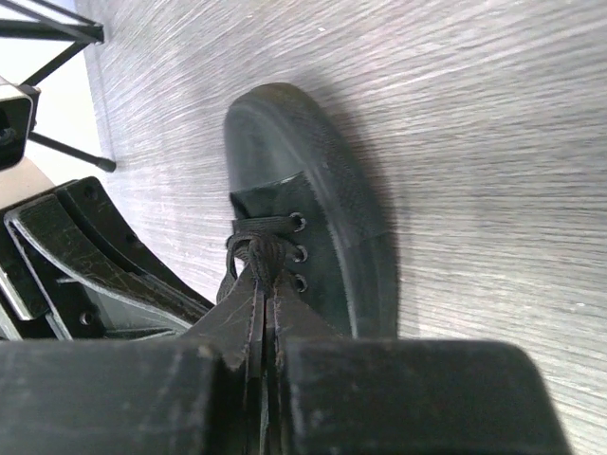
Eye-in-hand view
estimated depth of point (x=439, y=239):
18.4 cm
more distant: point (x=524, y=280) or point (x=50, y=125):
point (x=50, y=125)
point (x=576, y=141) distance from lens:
13.8 cm
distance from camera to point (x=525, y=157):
15.0 cm
